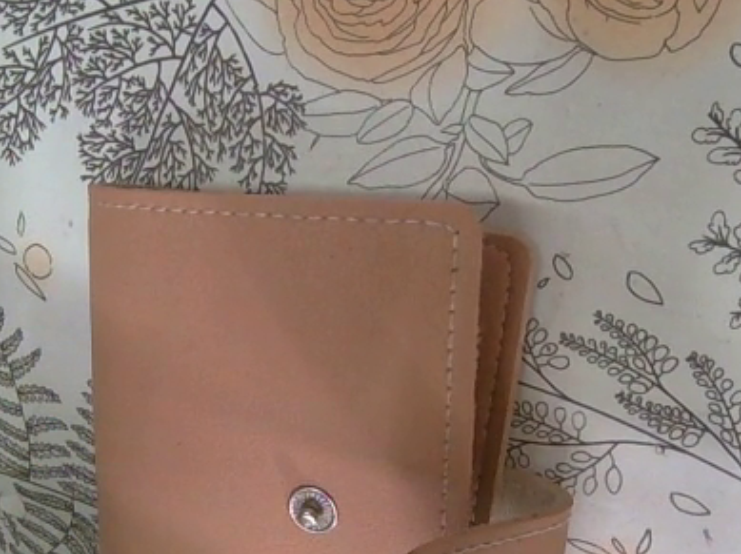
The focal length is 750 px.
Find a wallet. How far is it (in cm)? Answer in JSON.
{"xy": [309, 355], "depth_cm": 12.4}
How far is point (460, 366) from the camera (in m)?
0.12
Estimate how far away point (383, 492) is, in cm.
12.3
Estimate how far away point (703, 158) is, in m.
0.11
